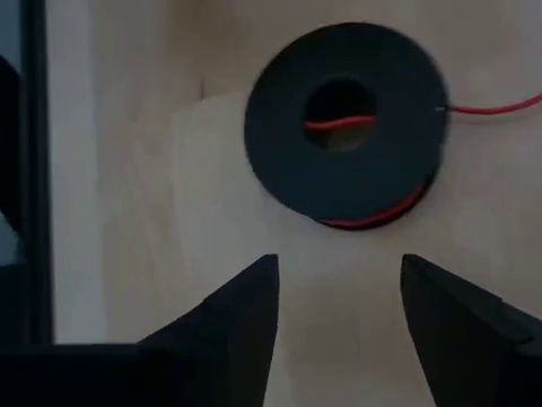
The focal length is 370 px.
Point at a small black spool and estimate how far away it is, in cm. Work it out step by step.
Position in the image: (353, 69)
Endpoints: (327, 224), (363, 24)
Apparent size = √((363 - 327)² + (224 - 24)²) = 203 px
Real size ≈ 6.6 cm
Depth = focal length · real size / apparent size = 370 · 6.6 / 203 = 12.0 cm
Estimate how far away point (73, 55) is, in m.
0.20
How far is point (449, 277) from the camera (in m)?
0.09
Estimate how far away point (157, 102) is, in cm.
18.2
